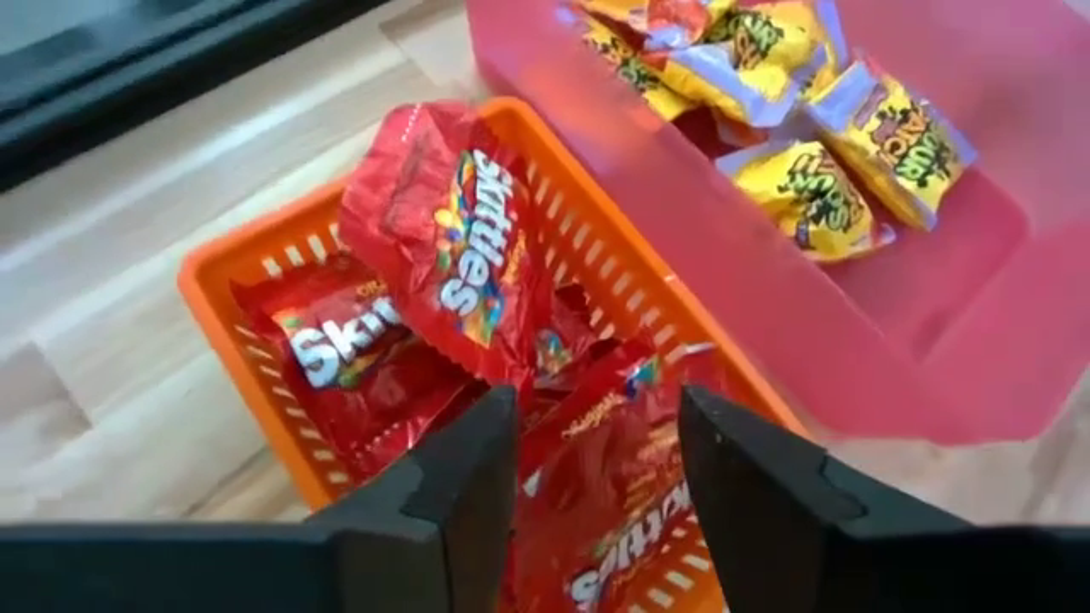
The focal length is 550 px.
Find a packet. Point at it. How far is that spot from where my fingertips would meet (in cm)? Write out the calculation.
Where the fingertips would meet: pixel (601, 408), depth ≈ 11.0 cm
Packet: pixel (891, 135), depth ≈ 24.5 cm
Forward = object depth - fingertip depth = 24.5 - 11.0 = 13.5 cm
Right of the fingertips ≈ 14.3 cm
Down from the fingertips ≈ -9.8 cm
Total distance = √(forward² + right² + down²) = √(13.5² + 14.3² + (-9.8)²) = 22.0 cm
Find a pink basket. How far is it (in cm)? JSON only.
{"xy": [922, 341], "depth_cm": 23.3}
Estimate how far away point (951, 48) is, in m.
0.253
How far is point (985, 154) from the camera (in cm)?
26.7
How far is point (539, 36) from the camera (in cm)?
19.1
